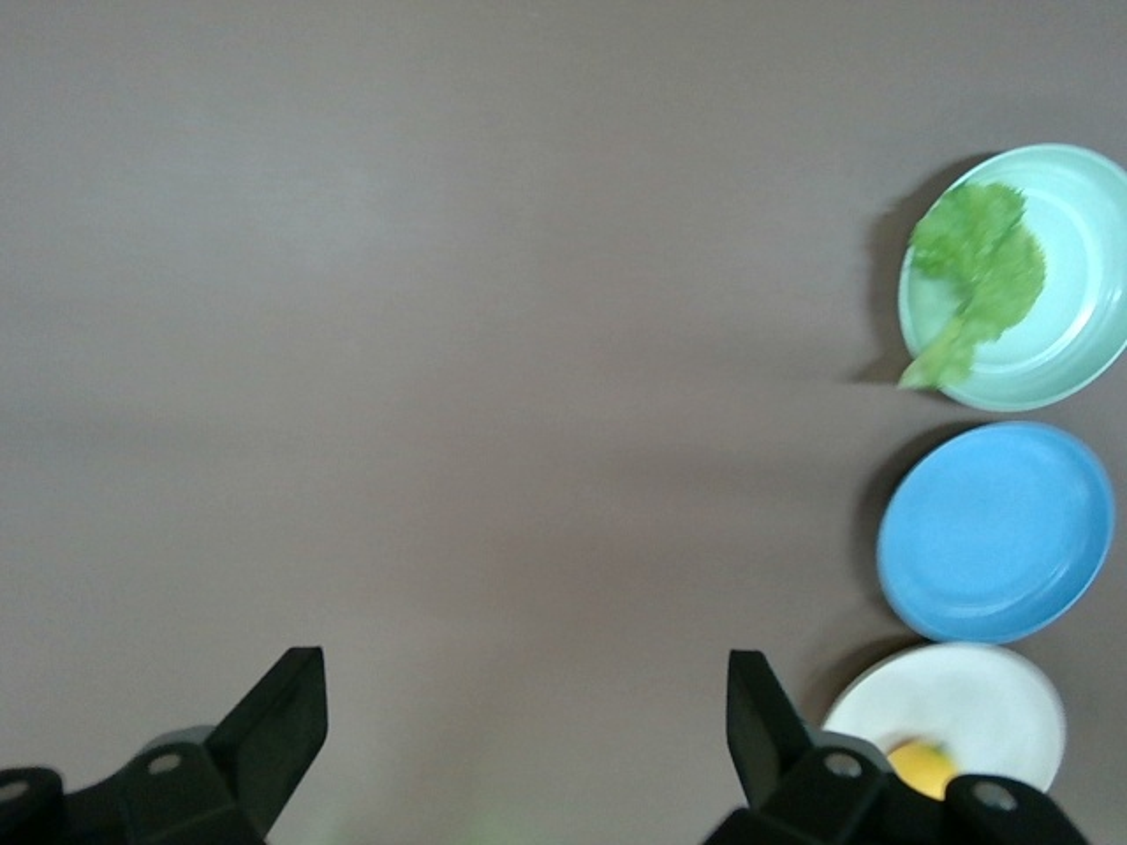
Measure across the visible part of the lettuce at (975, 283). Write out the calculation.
Real size ≈ 14.0 cm
Edge pixels: (969, 374), (983, 185)
Size in the image = √((983 - 969)² + (374 - 185)²) = 190 px
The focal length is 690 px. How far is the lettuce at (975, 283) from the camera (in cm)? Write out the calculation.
Distance = focal length × real size / size in the image = 690 × 14.0 / 190 = 50.8 cm
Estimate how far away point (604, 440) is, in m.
0.562
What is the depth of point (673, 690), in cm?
62.0
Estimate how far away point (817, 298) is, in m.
0.540
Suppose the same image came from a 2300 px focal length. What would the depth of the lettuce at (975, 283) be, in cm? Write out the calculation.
Distance = focal length × real size / size in the image = 2300 × 14.0 / 190 = 169.5 cm
